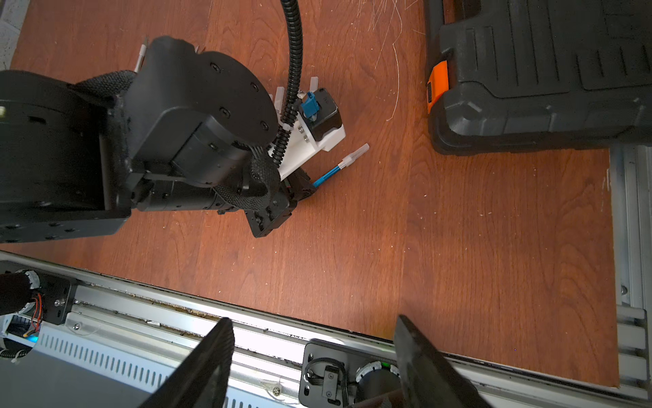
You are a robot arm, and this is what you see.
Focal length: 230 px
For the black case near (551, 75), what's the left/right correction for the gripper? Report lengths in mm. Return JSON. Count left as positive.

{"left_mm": -228}

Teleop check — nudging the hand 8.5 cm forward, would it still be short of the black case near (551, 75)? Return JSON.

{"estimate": true}

